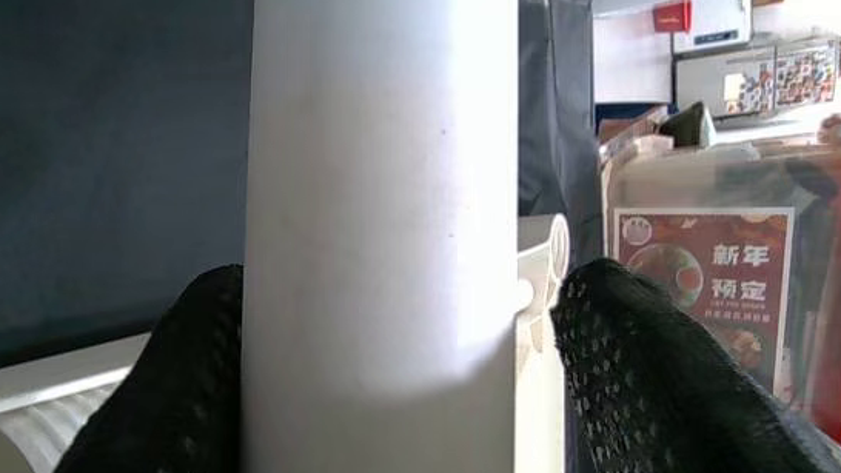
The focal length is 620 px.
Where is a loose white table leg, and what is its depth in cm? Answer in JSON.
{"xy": [382, 225], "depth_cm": 7.0}
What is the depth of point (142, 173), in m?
0.211
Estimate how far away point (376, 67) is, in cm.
7.1
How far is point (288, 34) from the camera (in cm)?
7.5
